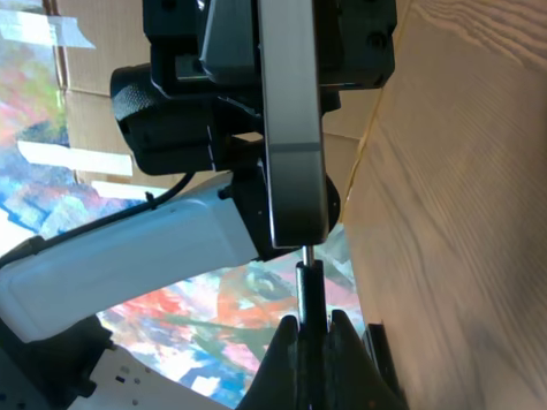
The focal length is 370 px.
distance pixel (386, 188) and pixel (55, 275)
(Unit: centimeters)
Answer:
48.6
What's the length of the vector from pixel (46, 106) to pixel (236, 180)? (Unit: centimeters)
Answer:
70.4
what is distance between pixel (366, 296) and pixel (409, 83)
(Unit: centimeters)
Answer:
35.9
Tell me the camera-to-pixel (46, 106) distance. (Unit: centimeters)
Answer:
77.8
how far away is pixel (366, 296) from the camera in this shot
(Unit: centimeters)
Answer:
63.0
